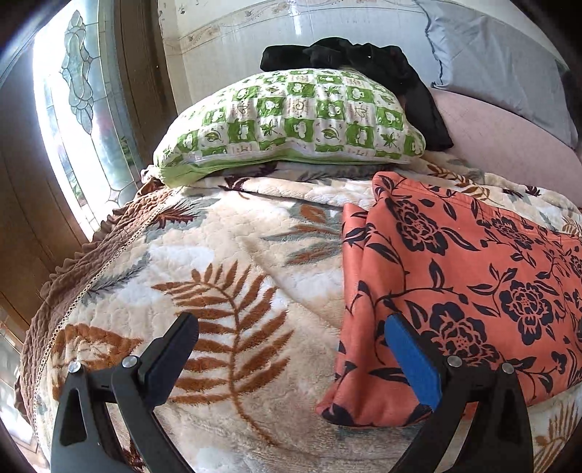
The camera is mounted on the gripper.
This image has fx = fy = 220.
nearer item, point (196, 73) vs point (432, 365): point (432, 365)
farther of point (293, 430) and point (131, 183): point (131, 183)
more distant: point (148, 85) or point (284, 388): point (148, 85)
point (302, 303) camera depth (mm): 185
point (293, 430) to point (432, 365) straight line (mm): 94
